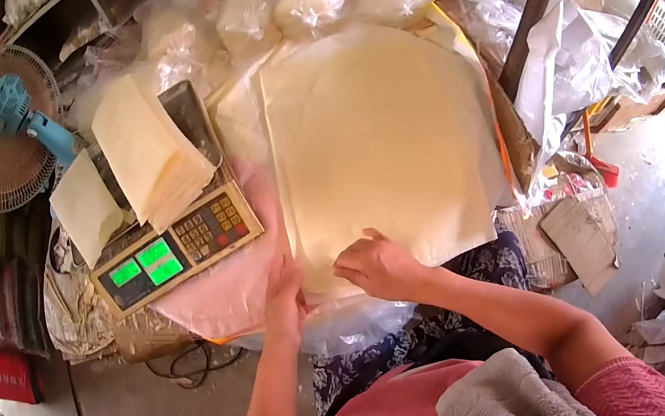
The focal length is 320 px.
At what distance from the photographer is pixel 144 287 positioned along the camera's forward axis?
0.47 meters

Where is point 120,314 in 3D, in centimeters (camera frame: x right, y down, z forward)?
(-39.3, 19.8, 46.3)

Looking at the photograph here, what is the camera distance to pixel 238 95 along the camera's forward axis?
2.042 ft

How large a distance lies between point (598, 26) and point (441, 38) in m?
0.65

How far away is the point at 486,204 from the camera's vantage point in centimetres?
49.2

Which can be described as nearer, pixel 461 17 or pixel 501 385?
pixel 501 385

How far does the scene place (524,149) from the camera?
432 mm

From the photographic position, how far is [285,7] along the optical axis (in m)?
0.59

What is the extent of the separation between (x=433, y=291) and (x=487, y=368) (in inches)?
4.66

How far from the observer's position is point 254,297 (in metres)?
0.47

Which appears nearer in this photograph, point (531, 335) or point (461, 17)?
point (531, 335)

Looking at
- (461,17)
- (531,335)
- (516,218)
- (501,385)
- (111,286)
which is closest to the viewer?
(501,385)

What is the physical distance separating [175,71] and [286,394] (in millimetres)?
627

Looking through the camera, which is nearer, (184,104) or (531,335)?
(531,335)

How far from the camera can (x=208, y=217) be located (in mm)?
476

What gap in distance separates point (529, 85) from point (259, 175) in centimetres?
49.2

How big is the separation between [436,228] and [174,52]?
664 mm

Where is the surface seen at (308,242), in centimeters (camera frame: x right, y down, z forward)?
(-3.7, 5.4, 48.7)

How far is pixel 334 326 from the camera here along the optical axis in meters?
0.48

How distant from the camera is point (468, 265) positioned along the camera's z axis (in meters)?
0.57

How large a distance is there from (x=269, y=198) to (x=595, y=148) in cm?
156.1

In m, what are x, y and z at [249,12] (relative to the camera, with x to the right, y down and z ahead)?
(-0.197, -0.423, 0.591)

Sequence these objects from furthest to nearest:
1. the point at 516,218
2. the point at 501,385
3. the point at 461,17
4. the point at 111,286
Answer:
1. the point at 516,218
2. the point at 461,17
3. the point at 111,286
4. the point at 501,385
